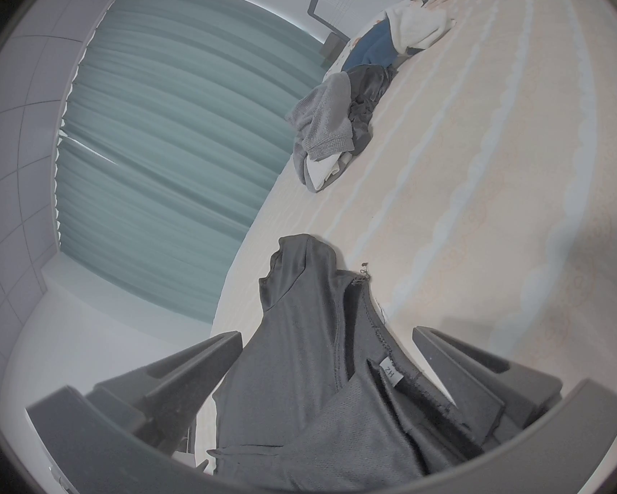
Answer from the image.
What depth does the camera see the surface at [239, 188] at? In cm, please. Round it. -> 154cm
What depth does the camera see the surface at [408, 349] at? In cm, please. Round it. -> 11cm
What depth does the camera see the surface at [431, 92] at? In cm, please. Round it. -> 17cm
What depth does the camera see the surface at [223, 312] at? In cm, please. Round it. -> 99cm
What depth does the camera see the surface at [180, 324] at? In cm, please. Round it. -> 210cm
